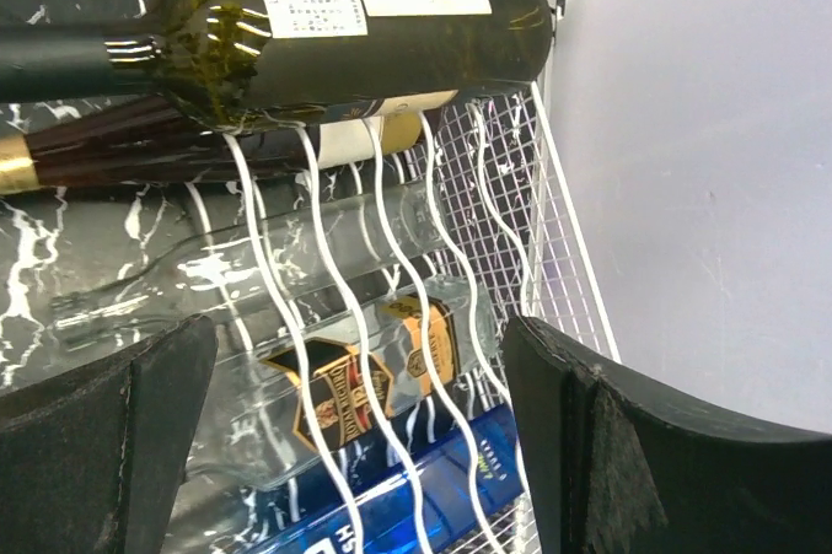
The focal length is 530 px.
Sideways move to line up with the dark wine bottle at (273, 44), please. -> 4cm left
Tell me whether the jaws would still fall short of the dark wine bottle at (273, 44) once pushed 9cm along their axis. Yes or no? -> Yes
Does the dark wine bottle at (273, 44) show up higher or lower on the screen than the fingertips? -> Higher
